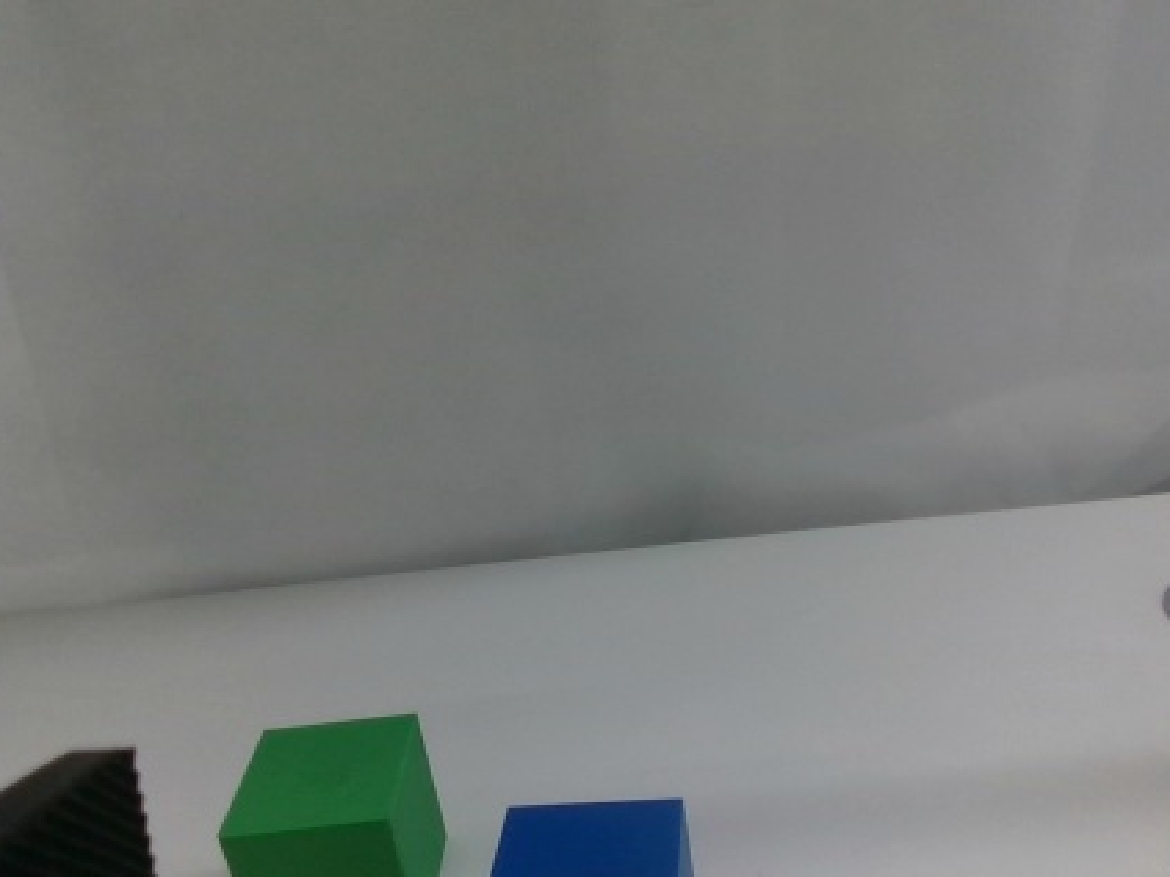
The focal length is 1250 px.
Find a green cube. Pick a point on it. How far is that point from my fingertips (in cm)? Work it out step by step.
Where the fingertips would meet: at (695, 829), depth ≈ 11.9 cm
Green cube: at (327, 834), depth ≈ 35.7 cm
Forward = object depth − fingertip depth = 35.7 − 11.9 = 23.8 cm
Right of the fingertips ≈ -9.1 cm
Down from the fingertips ≈ 6.5 cm
Straight-line distance = √(forward² + right² + down²) = √(23.8² + (-9.1)² + 6.5²) = 26.3 cm
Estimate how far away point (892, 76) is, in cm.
51.5
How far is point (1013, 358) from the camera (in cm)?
57.8
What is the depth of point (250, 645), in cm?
55.6
